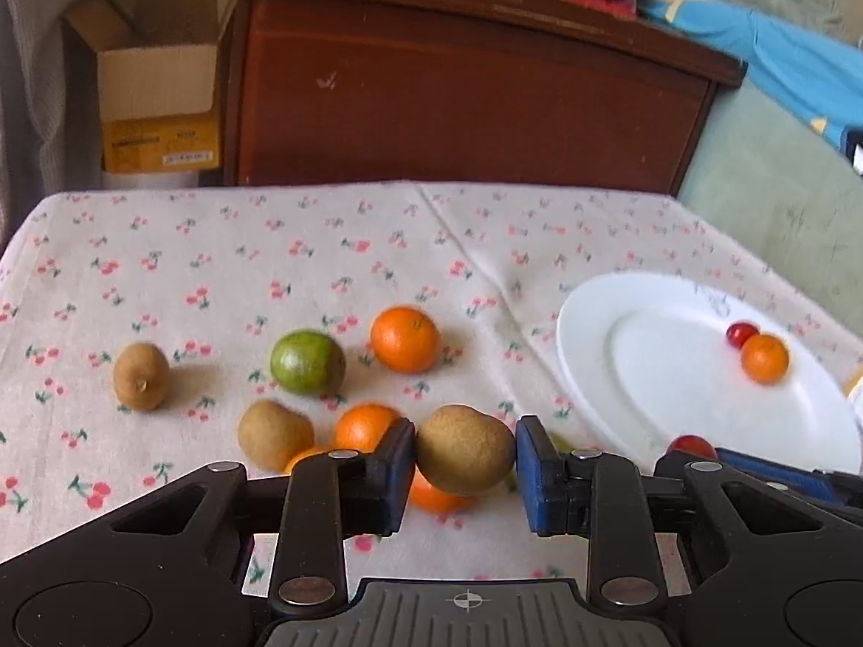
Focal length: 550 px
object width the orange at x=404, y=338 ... 32 millimetres
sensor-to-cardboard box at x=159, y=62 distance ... 426 millimetres
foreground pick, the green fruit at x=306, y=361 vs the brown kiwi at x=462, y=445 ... the brown kiwi
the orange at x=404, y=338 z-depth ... 250 millimetres
